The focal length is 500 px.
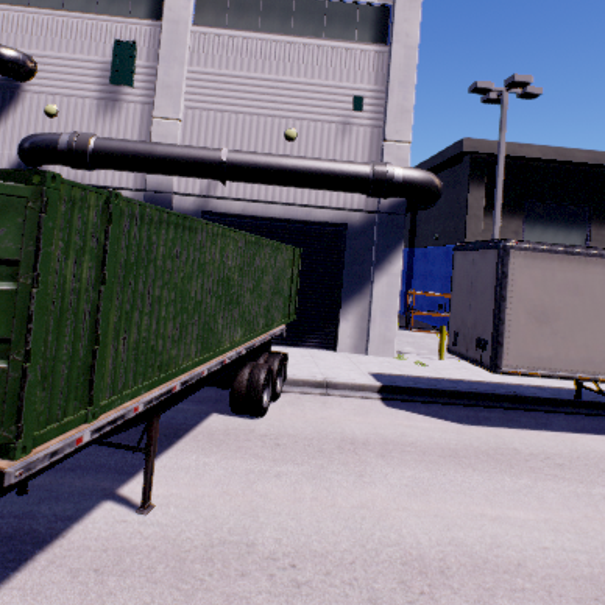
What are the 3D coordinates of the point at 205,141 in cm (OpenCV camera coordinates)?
(-338, -562, 1653)

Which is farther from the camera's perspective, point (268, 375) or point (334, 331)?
point (334, 331)

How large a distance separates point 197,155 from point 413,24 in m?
9.04

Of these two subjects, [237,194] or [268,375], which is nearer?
[268,375]

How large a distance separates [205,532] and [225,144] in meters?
13.4

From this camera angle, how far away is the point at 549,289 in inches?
431

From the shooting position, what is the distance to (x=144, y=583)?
501cm

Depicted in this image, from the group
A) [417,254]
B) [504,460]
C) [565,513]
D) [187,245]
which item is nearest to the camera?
[187,245]

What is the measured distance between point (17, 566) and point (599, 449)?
10288 mm

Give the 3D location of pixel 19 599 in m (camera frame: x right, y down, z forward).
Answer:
(-2.48, 2.55, 4.60)

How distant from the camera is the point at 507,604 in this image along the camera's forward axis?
5393mm

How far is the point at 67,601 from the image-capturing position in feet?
15.3

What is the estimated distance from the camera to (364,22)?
55.3ft

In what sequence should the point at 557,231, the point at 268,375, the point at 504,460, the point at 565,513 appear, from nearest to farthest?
the point at 565,513 → the point at 504,460 → the point at 268,375 → the point at 557,231

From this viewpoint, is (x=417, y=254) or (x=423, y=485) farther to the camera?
(x=417, y=254)

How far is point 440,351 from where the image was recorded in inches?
706

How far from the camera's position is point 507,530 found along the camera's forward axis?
688 cm

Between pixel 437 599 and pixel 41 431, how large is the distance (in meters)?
4.05

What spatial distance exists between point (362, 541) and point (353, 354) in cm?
1131

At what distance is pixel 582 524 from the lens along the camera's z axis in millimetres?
7299

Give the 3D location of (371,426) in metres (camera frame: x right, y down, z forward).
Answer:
(1.38, 2.43, 10.60)

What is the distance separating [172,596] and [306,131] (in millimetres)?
14824

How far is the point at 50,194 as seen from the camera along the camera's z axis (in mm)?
3625
